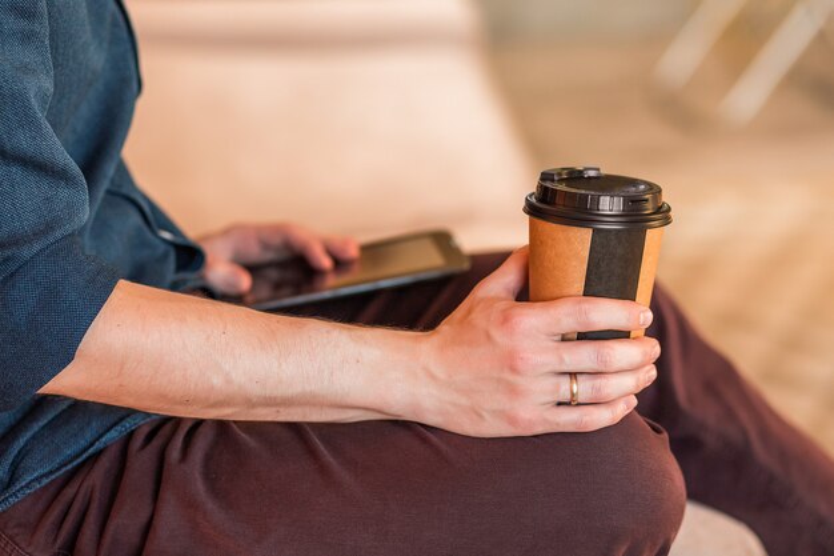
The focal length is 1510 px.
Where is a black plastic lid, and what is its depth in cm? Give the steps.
Location: (597, 200)
Edge pixels: (529, 194), (670, 210)
Size in the image = √((670 - 529)² + (210 - 194)²) = 142 px
Real size ≈ 8.4 cm
Distance from the camera = focal length × real size / size in the image = 1510 × 8.4 / 142 = 89.3 cm
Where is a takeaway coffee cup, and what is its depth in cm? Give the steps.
Location: (594, 238)
Edge pixels: (584, 167), (609, 338)
Size in the image = √((609 - 584)² + (338 - 167)²) = 173 px
Real size ≈ 10.3 cm
Distance from the camera = focal length × real size / size in the image = 1510 × 10.3 / 173 = 89.9 cm
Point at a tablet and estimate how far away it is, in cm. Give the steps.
Location: (356, 274)
Edge pixels: (231, 300), (462, 252)
Size in the image = √((462 - 231)² + (300 - 252)²) = 236 px
Real size ≈ 19.0 cm
Distance from the camera = focal length × real size / size in the image = 1510 × 19.0 / 236 = 121.6 cm
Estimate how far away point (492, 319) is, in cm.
94.8
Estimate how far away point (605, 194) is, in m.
0.88
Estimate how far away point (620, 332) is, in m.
0.93
